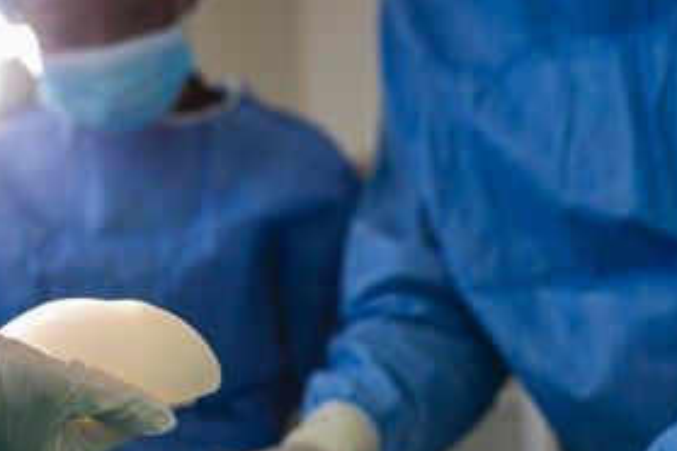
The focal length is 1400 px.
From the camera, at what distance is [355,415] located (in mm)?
1278

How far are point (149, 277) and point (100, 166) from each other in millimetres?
202

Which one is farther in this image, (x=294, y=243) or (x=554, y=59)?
(x=294, y=243)

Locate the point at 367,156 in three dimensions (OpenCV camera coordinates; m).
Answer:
(0.07, -0.16, 3.30)

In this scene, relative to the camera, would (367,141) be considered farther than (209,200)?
Yes

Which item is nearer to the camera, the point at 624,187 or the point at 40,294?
the point at 624,187

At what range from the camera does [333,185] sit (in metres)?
1.60

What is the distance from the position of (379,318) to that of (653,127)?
0.34 metres

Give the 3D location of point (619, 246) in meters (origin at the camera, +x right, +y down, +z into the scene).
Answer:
(0.24, 0.02, 1.22)

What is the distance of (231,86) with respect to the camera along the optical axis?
1.71 metres

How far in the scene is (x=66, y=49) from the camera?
1463mm

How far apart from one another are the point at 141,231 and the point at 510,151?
43cm

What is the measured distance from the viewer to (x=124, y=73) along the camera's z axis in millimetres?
1464

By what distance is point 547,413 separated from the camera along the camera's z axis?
4.26ft

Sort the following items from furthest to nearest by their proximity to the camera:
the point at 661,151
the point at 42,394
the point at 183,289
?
1. the point at 183,289
2. the point at 661,151
3. the point at 42,394

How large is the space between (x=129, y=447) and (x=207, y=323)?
17cm

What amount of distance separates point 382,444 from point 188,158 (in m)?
0.45

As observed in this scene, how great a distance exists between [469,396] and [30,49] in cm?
60

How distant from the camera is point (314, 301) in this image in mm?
1589

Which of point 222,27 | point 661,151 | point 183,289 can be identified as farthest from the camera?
point 222,27

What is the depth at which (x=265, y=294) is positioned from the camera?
152 centimetres

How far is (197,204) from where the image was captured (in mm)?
1542

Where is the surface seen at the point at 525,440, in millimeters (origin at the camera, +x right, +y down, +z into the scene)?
(355, 410, 2687)
